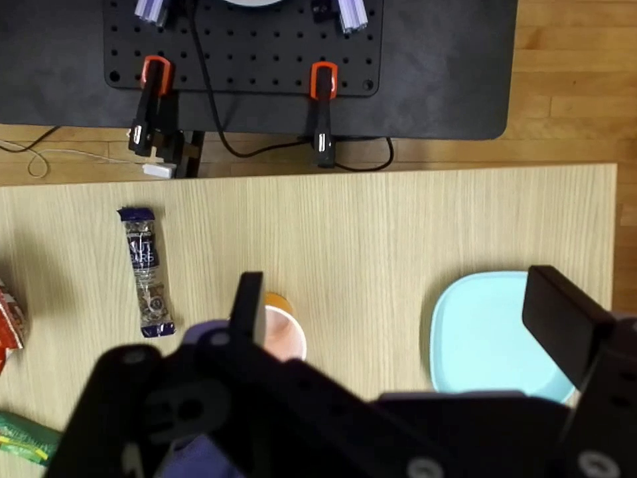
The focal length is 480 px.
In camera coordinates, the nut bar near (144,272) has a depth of 58 centimeters.
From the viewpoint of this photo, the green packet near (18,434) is 60 centimeters away.
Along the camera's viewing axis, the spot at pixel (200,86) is 53 centimeters out.
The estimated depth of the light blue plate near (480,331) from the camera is 62 centimeters.
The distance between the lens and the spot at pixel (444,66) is 55 centimeters.
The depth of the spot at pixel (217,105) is 54 centimeters.
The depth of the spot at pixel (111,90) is 54 centimeters.
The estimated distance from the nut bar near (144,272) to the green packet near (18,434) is 27 centimeters.
